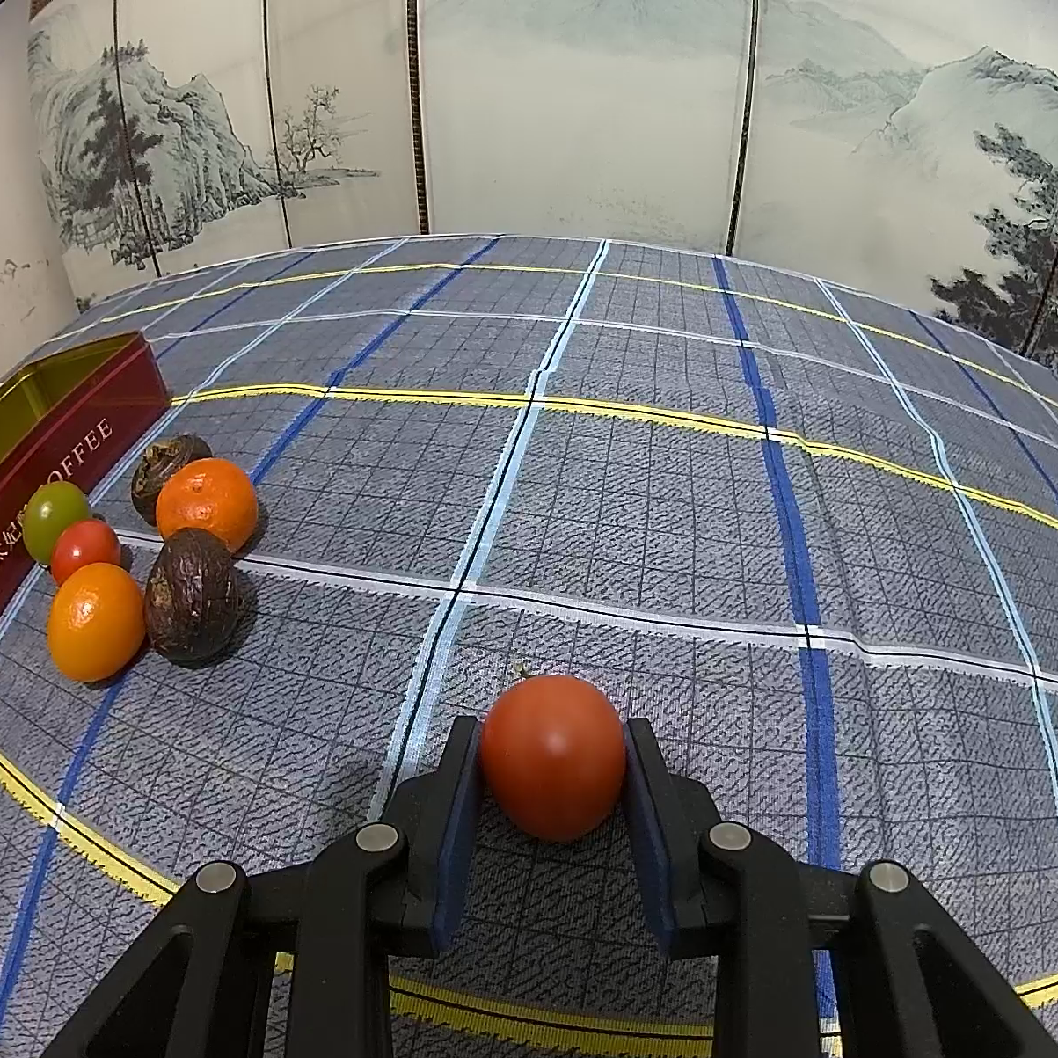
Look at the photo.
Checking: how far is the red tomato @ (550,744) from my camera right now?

It's about 9.8 centimetres away.

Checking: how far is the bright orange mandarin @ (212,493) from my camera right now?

It's about 15.1 centimetres away.

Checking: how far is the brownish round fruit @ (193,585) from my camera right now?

It's about 12.6 centimetres away.

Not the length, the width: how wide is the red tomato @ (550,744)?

Just about 2.9 centimetres.

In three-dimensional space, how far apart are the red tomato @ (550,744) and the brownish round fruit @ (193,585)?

approx 10.7 centimetres

